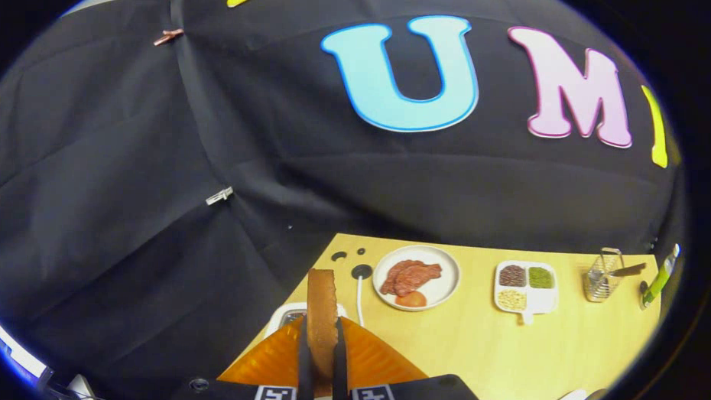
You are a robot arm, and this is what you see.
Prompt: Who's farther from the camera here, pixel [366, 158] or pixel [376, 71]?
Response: Pixel [366, 158].

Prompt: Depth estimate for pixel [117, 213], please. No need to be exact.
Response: 45 cm.

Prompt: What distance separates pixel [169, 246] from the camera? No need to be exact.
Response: 60 cm.

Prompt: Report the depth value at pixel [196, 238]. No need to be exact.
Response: 69 cm.

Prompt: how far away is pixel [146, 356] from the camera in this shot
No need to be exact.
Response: 43 cm.

